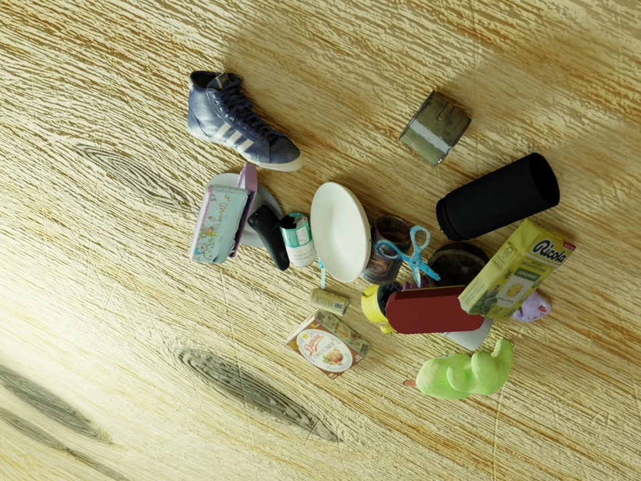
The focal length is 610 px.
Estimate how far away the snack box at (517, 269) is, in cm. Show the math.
Edge pixels: (553, 231), (480, 315)
Physical size parallel to the image plane ≈ 17.8 cm
Size in pixels = sqrt((553 - 480)^2 + (315 - 231)^2) = 111 px
Distance = focal length * physical size / size in pixels = 610 * 17.8 / 111 = 97.8 cm
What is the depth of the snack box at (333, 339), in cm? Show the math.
Edge pixels: (302, 322), (356, 364)
Physical size parallel to the image plane ≈ 15.3 cm
Size in pixels = sqrt((356 - 302)^2 + (364 - 322)^2) = 68 px
Distance = focal length * physical size / size in pixels = 610 * 15.3 / 68 = 137.2 cm
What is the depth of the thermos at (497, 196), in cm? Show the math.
Edge pixels: (439, 224), (554, 174)
Physical size parallel to the image plane ≈ 19.9 cm
Size in pixels = sqrt((554 - 439)^2 + (224 - 174)^2) = 125 px
Distance = focal length * physical size / size in pixels = 610 * 19.9 / 125 = 97.1 cm
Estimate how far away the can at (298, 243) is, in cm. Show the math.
Edge pixels: (291, 212), (303, 267)
Physical size parallel to the image plane ≈ 10.8 cm
Size in pixels = sqrt((303 - 291)^2 + (267 - 212)^2) = 56 px
Distance = focal length * physical size / size in pixels = 610 * 10.8 / 56 = 117.6 cm
